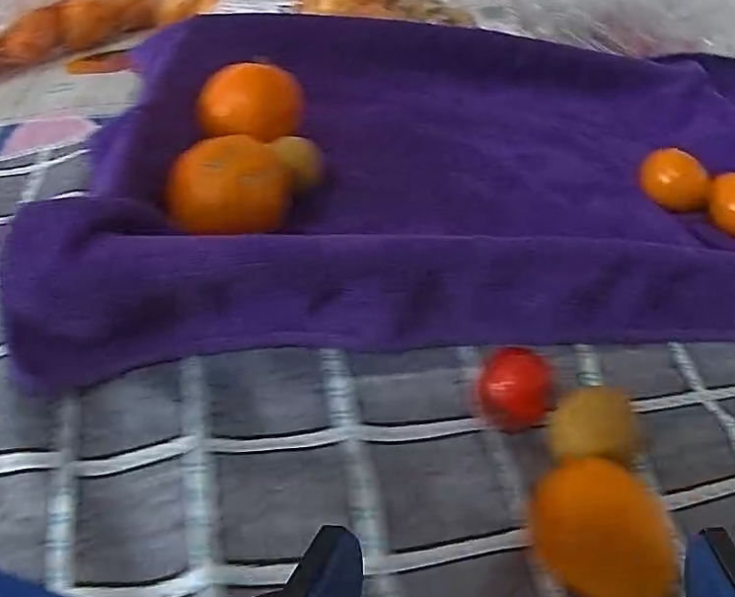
| the point at column 499, row 459 depth from viewpoint | 163 mm. |
| line length the small red round fruit at column 514, row 388 to the point at column 352, row 490 | 52 mm. |
| elongated orange fruit (x, y) | column 603, row 533 |
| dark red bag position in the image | No dark red bag in view. |
| measured depth of the point at column 90, row 34 | 354 mm. |
| dull yellow-green round fruit position in the image | column 593, row 424 |
| the folded purple terry towel at column 458, row 250 camera range | 173 mm. |
